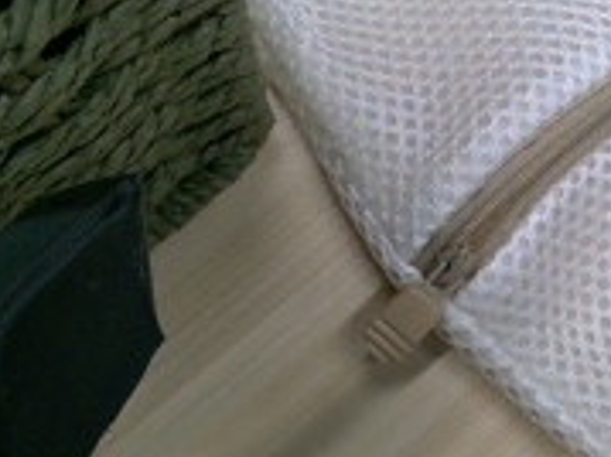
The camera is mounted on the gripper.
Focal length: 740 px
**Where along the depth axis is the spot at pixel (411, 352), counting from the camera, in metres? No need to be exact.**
Approximately 0.16 metres

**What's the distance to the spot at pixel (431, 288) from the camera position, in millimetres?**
Approximately 152 millimetres

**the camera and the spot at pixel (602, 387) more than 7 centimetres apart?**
Yes

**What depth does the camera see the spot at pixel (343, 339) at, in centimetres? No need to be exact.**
Approximately 16 centimetres

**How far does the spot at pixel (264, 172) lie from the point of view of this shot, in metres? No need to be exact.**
Approximately 0.17 metres

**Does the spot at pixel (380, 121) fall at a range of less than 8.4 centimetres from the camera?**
No

